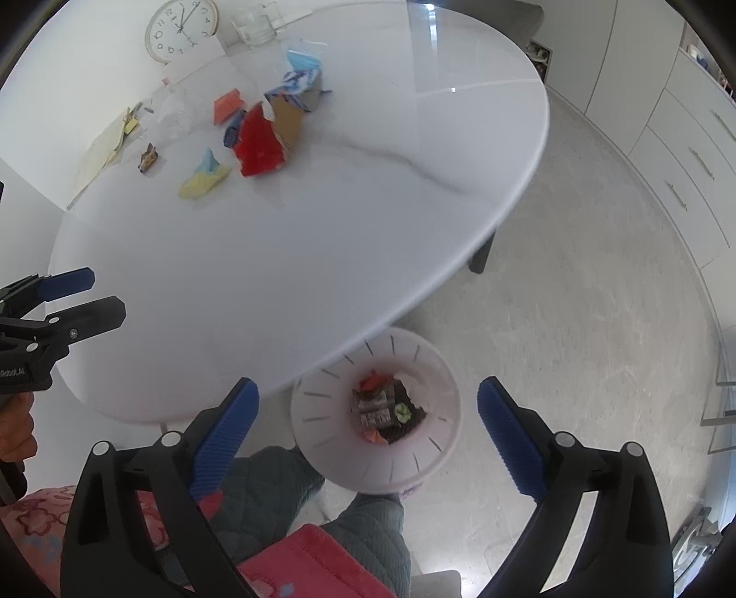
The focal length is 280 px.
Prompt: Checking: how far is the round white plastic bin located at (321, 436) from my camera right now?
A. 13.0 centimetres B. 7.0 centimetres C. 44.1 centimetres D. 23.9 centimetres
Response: C

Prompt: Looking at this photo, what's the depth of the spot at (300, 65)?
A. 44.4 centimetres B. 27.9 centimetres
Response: B

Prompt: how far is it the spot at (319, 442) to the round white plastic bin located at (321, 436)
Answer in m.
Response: 0.017 metres

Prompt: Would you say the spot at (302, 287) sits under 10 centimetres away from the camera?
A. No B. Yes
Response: A

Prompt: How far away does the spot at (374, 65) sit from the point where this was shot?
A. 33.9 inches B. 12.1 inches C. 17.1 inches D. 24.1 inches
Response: B

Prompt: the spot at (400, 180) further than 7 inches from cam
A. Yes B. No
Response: A

